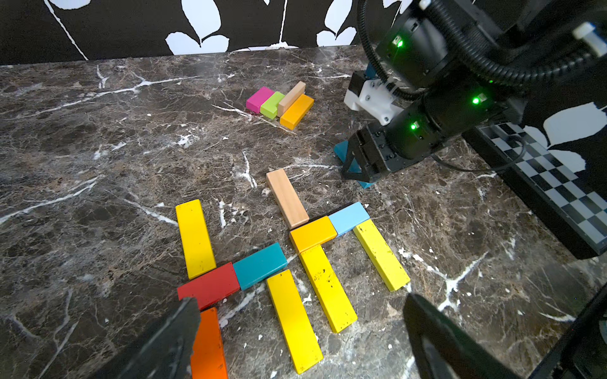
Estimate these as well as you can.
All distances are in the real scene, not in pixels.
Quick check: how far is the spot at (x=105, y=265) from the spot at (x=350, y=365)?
about 29.1 centimetres
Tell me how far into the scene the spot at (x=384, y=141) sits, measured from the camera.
about 27.4 centimetres
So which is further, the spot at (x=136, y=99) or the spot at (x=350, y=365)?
the spot at (x=136, y=99)
